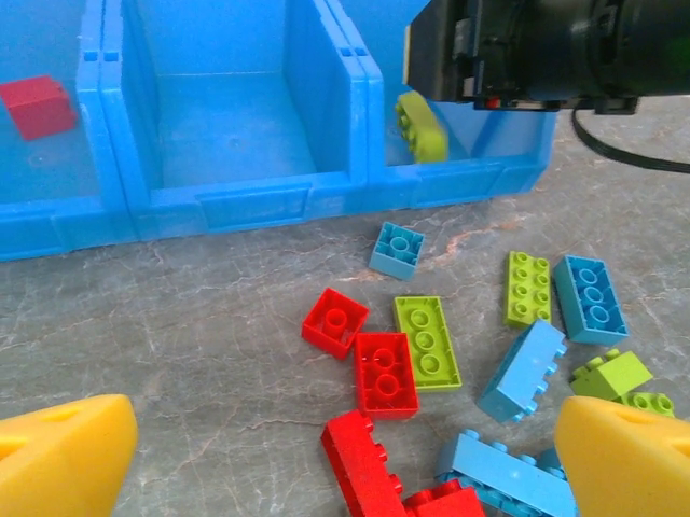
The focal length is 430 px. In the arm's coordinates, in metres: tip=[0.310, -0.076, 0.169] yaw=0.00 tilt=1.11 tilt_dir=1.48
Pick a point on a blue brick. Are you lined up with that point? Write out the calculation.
Blue brick: at (590, 307)
Spot straight below the gripper: (295, 509)
Offset right in the picture: about 0.199 m
Offset up in the picture: about 0.124 m
Picture right, in the arm's axes = (cos(yaw), sin(yaw)) = (cos(0.00), sin(0.00)) = (1.000, 0.000)
Picture up, in the arm's axes = (-sin(yaw), cos(yaw)) = (0.000, 1.000)
Move = offset right * picture right + offset up * picture up = 0.199 * (1.000, 0.000) + 0.124 * (0.000, 1.000) = (0.199, 0.124) m
Target = tip + move = (0.310, -0.076) + (0.199, 0.124) = (0.509, 0.048) m
Length of the move = sqrt(0.199^2 + 0.124^2) = 0.234 m
Lined up (within 0.02 m)? 0.234 >= 0.02, so no
